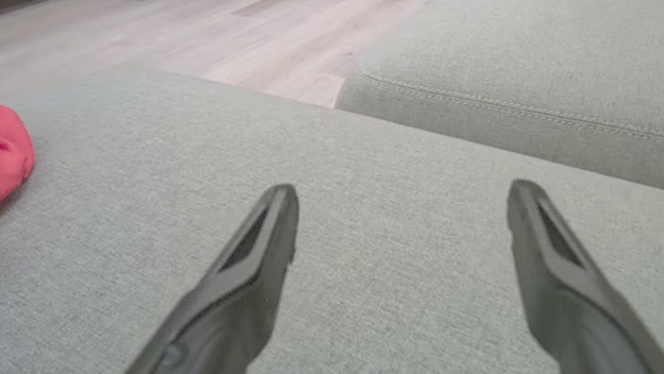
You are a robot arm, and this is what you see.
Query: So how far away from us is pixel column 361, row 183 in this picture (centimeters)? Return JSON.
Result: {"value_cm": 32.5}
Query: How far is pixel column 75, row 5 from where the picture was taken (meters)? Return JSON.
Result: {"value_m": 2.038}
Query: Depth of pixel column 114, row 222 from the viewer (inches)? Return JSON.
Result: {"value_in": 12.1}
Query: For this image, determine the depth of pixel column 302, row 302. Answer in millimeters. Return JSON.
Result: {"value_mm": 244}
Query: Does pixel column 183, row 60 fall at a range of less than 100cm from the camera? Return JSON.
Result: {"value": false}
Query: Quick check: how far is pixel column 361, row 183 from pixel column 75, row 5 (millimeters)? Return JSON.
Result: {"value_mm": 2084}
